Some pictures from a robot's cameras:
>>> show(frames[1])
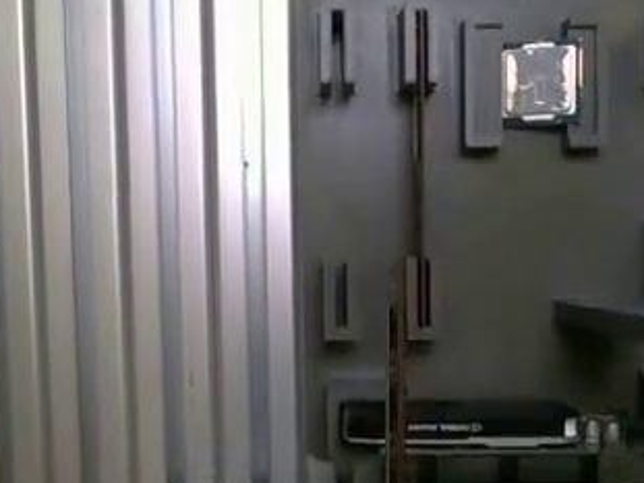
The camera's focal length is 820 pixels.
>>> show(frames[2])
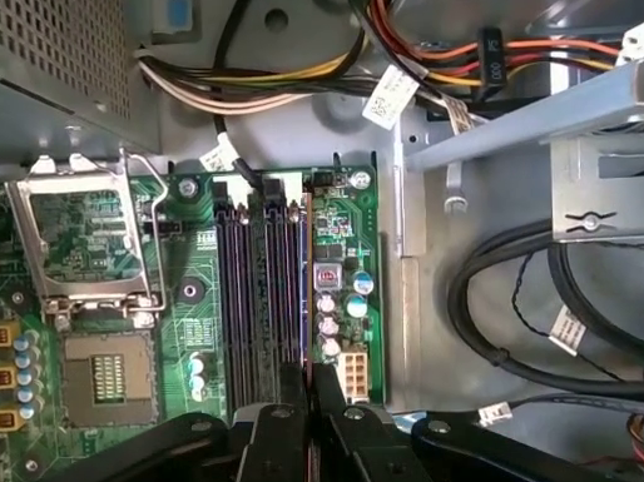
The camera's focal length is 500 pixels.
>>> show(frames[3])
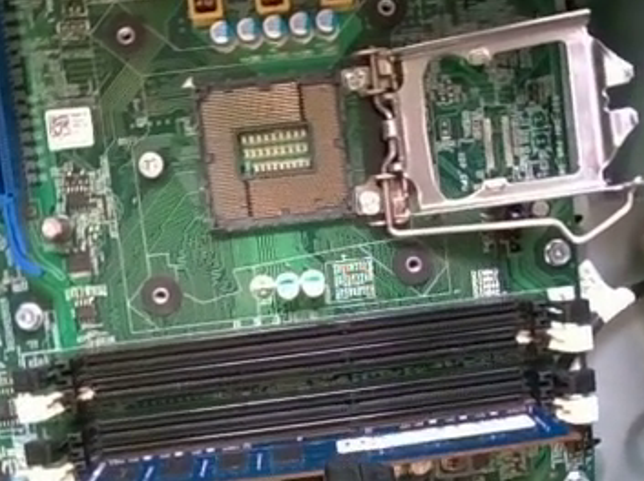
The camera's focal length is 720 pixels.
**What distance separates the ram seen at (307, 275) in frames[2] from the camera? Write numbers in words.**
Two hundred millimetres.

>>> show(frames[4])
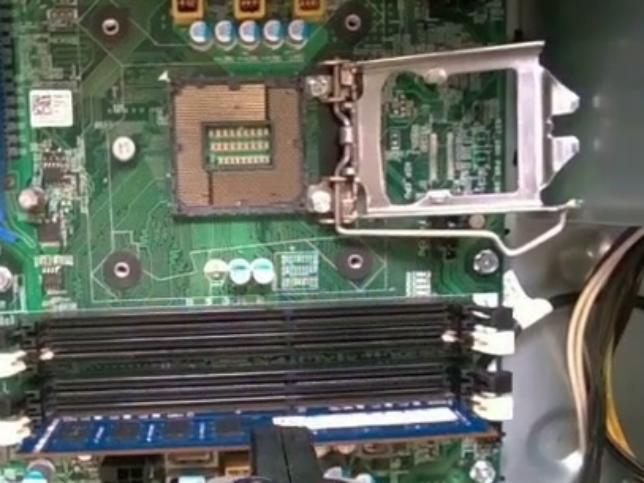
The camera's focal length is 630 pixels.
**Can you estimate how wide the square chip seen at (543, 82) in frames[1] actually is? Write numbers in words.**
Thirty-three millimetres.

